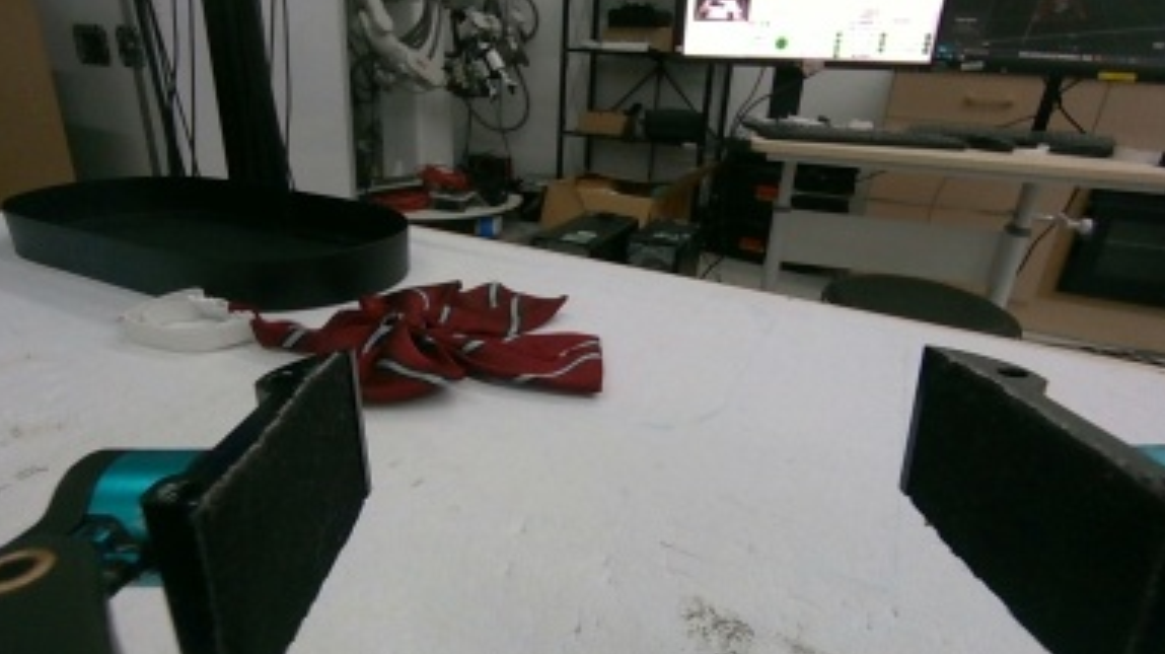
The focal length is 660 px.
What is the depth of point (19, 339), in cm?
31.4
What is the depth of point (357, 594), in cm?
17.6
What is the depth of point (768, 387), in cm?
30.2
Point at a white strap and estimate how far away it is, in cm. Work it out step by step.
Pixel: (202, 327)
Opposite edges: (123, 320), (247, 320)
Size in pixels = 247 − 123 = 124 px
Physical size ≈ 6.3 cm
Distance = focal length × physical size ÷ size in pixels = 660 × 6.3 ÷ 124 = 33.5 cm
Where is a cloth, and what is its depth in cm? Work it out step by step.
Pixel: (430, 336)
Opposite edges: (279, 347), (576, 333)
Size in pixels = √((576 − 279)² + (347 − 333)²) = 297 px
Physical size ≈ 14.3 cm
Distance = focal length × physical size ÷ size in pixels = 660 × 14.3 ÷ 297 = 31.8 cm
